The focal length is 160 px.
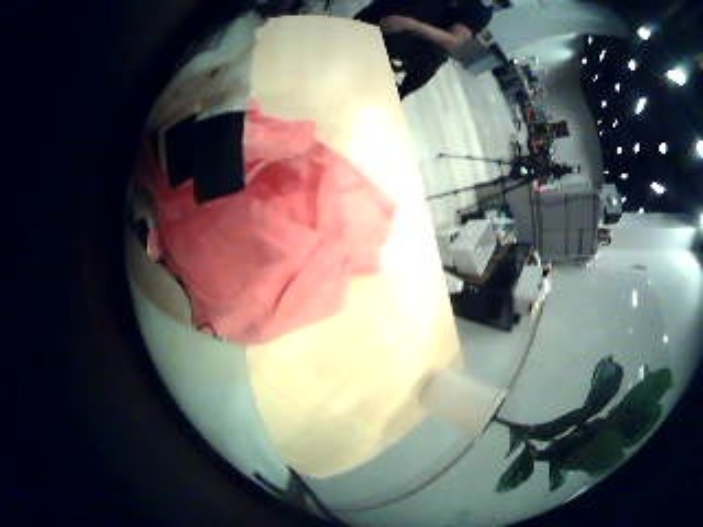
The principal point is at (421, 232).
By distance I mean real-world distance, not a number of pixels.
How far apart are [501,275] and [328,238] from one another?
126.3cm

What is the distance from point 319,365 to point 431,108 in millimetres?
1990

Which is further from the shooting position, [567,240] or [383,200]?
[567,240]

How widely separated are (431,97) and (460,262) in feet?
5.62

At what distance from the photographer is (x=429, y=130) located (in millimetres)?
1436

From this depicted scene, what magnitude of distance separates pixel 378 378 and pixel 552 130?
699.8cm

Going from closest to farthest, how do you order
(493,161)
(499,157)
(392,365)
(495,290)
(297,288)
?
(297,288)
(392,365)
(495,290)
(493,161)
(499,157)

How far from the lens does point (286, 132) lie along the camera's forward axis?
5.80 inches

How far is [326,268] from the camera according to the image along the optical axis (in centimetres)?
21.1

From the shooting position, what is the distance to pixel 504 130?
120.67 inches

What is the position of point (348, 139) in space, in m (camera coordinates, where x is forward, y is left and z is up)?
(0.240, 0.124, 0.156)

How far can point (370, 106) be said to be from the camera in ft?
0.86

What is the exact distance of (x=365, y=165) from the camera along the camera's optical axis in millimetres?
265

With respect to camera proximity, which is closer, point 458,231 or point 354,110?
point 354,110

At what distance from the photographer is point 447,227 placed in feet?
5.21

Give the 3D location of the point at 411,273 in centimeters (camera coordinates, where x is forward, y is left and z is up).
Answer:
(34.1, 2.1, -8.7)

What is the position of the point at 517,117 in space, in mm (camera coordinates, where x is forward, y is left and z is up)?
(3997, -2963, 3565)

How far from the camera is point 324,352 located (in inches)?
8.12

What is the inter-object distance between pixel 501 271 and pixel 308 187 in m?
1.37

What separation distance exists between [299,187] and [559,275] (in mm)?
2053

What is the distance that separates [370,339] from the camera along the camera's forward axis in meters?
0.27

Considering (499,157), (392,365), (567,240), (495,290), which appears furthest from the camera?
(499,157)

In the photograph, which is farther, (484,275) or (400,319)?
(484,275)
